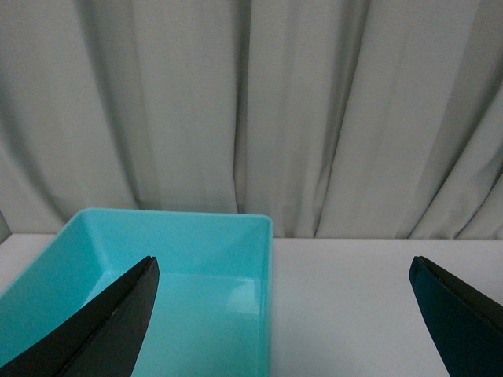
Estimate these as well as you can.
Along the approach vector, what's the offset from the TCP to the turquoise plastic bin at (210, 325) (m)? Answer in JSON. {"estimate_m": 0.166}
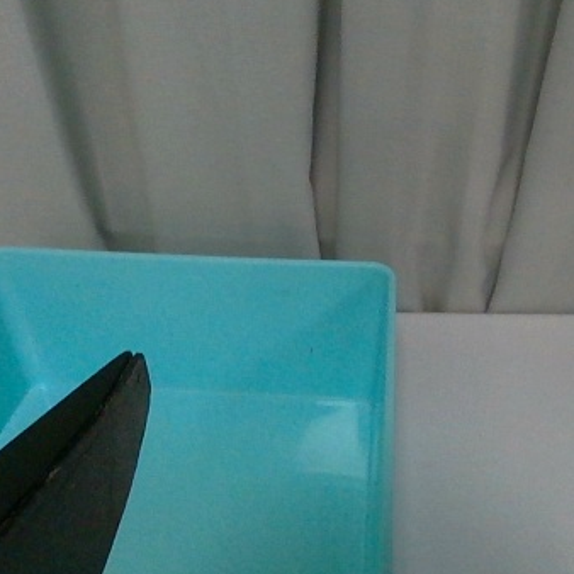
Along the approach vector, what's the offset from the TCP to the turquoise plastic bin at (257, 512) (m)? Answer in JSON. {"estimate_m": 0.159}
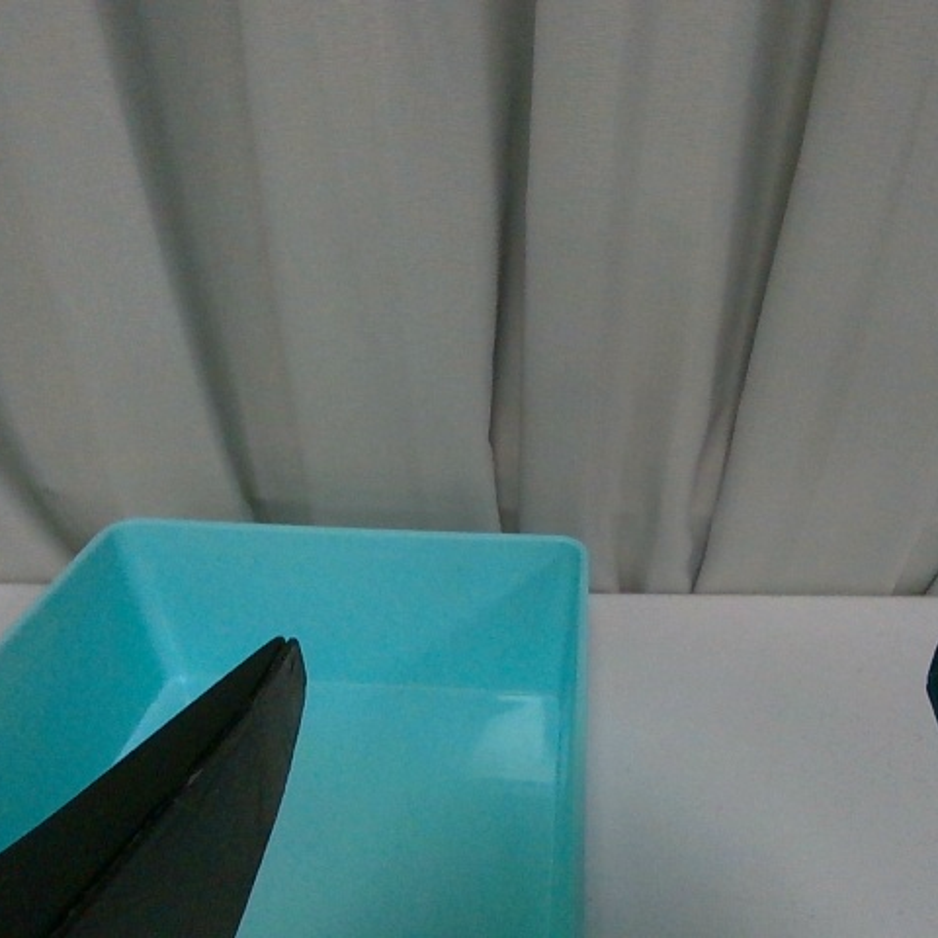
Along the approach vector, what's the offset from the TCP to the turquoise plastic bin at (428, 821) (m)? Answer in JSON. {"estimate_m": 0.159}
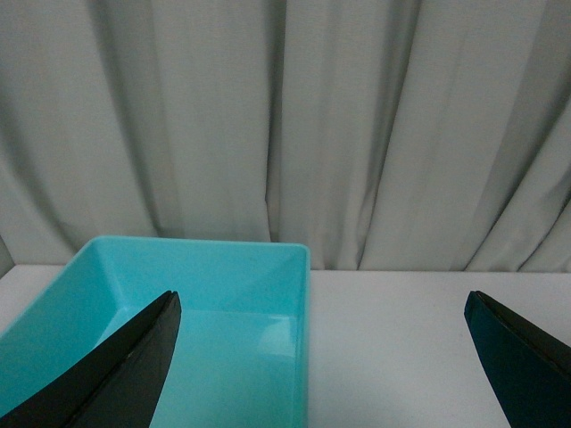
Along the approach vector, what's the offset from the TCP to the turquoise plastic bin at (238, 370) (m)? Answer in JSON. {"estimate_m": 0.165}
